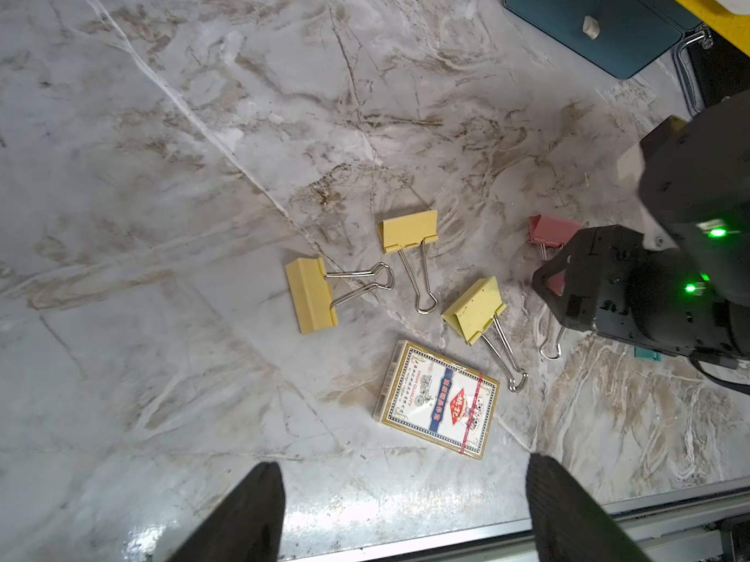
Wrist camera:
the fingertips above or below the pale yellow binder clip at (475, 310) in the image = below
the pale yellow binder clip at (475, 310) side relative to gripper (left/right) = right
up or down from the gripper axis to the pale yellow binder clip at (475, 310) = down
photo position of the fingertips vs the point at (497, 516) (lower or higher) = higher
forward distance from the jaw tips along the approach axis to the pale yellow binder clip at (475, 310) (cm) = 19
